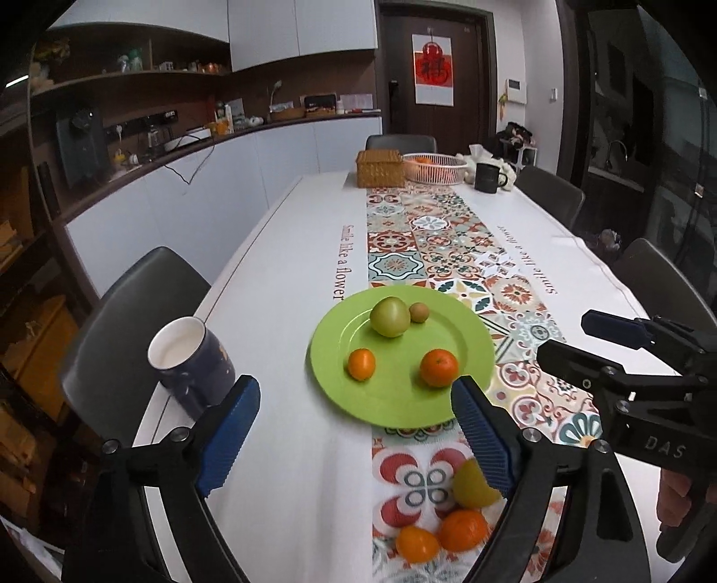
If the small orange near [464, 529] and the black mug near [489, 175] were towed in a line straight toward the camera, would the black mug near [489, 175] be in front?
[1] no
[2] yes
[1]
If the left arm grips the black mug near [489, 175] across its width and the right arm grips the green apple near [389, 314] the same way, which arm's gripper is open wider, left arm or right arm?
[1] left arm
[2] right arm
[1]
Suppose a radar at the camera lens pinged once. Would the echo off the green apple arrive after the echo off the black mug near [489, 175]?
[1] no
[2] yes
[1]
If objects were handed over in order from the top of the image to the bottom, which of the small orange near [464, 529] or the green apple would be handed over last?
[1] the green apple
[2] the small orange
[2]
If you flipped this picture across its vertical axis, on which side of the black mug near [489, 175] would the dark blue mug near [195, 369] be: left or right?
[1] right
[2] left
[1]
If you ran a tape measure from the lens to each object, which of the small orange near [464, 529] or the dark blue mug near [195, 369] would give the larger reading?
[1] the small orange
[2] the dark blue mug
[2]
